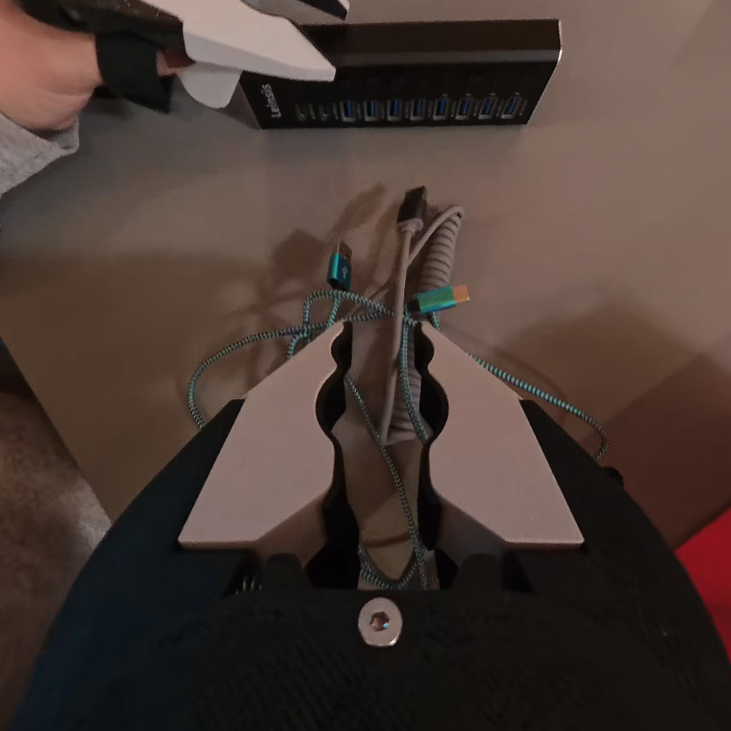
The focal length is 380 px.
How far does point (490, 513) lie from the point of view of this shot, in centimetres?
About 6.7 cm
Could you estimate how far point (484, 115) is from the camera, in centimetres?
About 22.1 cm
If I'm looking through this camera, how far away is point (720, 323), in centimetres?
About 21.2 cm
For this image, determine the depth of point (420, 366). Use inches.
About 4.9 in
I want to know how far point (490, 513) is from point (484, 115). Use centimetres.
About 23.9 cm
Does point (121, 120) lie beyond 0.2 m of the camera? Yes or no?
Yes
